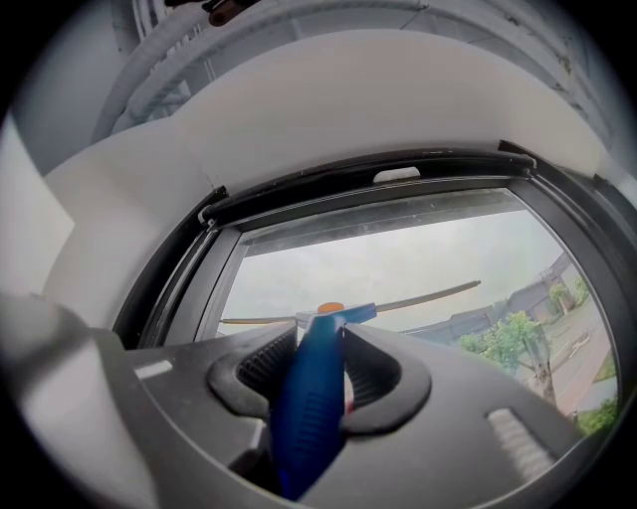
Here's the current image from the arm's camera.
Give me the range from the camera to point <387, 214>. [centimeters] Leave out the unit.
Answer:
29.2
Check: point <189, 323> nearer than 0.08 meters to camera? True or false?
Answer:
False.
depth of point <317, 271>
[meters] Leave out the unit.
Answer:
0.263
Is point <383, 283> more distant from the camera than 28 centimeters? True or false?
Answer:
False.
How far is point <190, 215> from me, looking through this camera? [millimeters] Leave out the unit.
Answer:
275
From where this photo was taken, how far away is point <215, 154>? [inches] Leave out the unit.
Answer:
12.0
